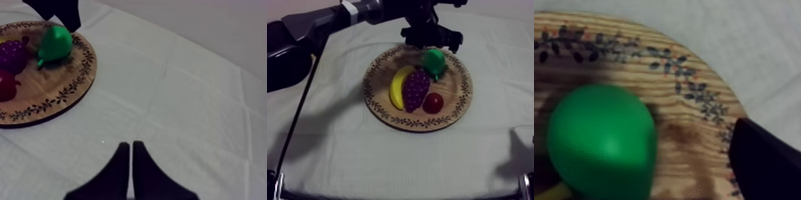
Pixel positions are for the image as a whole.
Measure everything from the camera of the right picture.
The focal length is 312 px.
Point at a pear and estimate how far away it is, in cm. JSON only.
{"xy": [602, 141], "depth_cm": 15.8}
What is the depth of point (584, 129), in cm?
15.9
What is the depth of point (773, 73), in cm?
26.1
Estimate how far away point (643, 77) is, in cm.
22.4
